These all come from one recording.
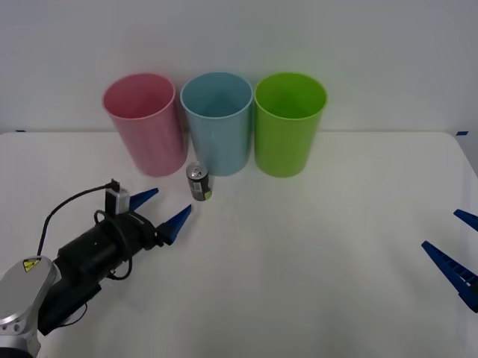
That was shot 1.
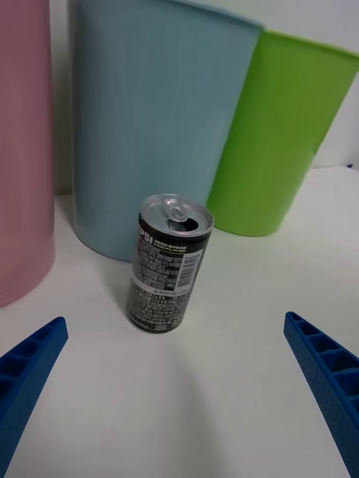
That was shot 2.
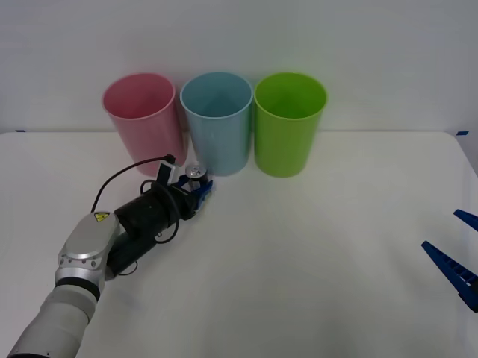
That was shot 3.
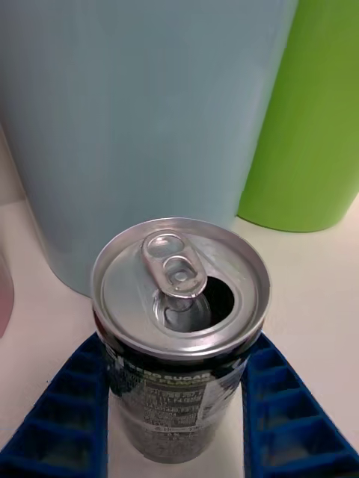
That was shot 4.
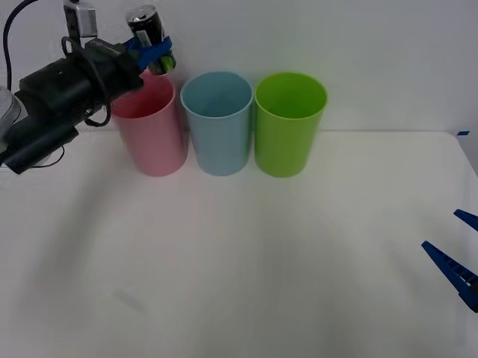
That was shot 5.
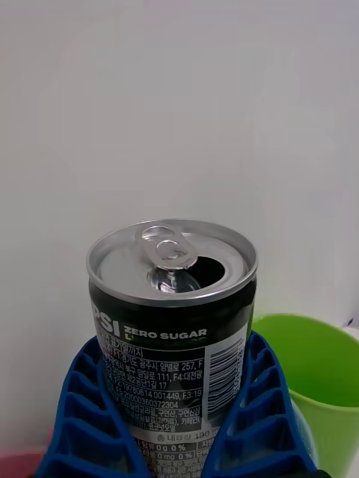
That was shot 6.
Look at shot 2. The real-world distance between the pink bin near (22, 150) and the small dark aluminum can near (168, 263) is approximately 11.8cm.
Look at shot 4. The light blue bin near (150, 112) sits 11.5cm from the camera.
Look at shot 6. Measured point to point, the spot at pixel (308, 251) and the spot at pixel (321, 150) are 16.4cm apart.
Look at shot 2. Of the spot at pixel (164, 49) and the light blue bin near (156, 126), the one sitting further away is the light blue bin near (156, 126).
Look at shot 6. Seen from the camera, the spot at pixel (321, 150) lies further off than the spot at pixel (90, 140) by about 19.7cm.
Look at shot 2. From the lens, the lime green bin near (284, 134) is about 31.4cm away.
